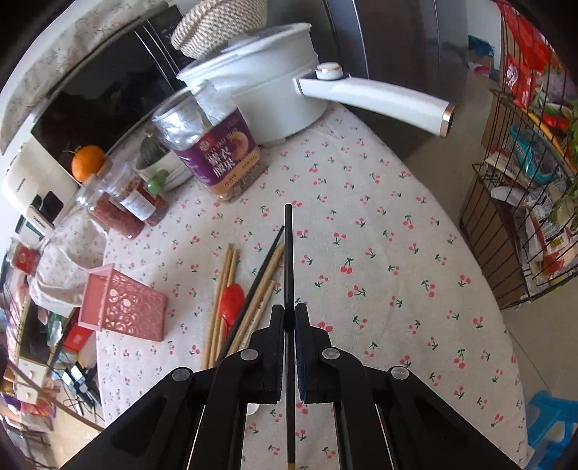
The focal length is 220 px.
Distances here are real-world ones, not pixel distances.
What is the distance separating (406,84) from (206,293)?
0.623 m

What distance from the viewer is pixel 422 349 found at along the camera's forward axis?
6.35 inches

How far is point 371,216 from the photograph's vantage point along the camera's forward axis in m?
0.238

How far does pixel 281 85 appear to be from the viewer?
0.242 metres

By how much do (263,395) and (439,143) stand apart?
3.027ft

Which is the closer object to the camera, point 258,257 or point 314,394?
point 314,394

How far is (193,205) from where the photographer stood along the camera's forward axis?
1.101 feet

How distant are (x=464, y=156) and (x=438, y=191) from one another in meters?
0.261

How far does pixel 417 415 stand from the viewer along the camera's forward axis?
0.045 m

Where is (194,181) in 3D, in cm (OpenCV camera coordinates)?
(-17.6, -13.3, 36.6)

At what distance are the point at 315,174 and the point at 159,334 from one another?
300 millimetres

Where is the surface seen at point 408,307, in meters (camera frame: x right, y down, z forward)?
(0.110, 0.050, 0.183)

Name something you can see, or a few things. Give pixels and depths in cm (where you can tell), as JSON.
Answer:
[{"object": "long handle", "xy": [379, 98], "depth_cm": 18.8}, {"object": "black chopstick", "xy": [288, 260], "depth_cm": 14.2}, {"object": "basket", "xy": [123, 306], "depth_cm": 19.4}, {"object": "nut jar", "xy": [213, 152], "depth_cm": 24.0}, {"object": "red spoon", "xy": [229, 302], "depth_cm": 23.1}, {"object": "wire rack", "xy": [524, 217]}]

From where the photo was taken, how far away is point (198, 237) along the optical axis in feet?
0.986

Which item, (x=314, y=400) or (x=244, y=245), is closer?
(x=314, y=400)

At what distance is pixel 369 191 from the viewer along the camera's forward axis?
254 mm

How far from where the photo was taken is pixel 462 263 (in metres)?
0.179

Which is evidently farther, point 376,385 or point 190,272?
point 190,272
